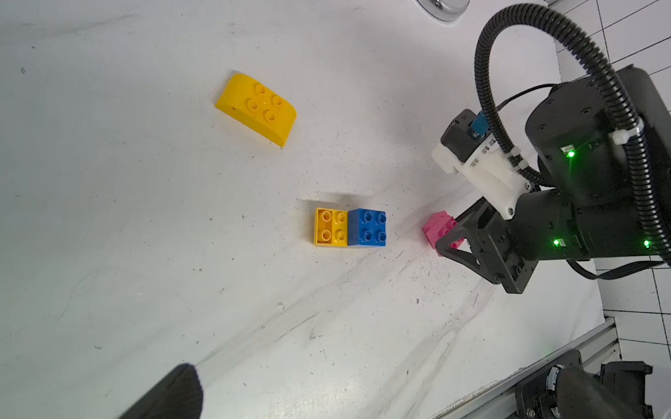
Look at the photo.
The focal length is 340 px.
(1) Could you tell me how far apart the point at <619, 7> and the point at <560, 388> really are? Give it in cm. Roughly is fine. Number only.
Solution: 90
(2) How far is the point at <347, 306> from me, looking through this camera? Give it in cm. Roughly is fine. Number only.
Solution: 33
(3) Which sits closer to the camera, the point at <654, 197> or the point at <121, 340>, in this frame?
Solution: point at <654, 197>
(4) does the camera sit more than 6 cm from the point at <560, 388>
Solution: yes
(5) For this image, is the point at <242, 213> less than 60 cm away from the camera?
Solution: yes
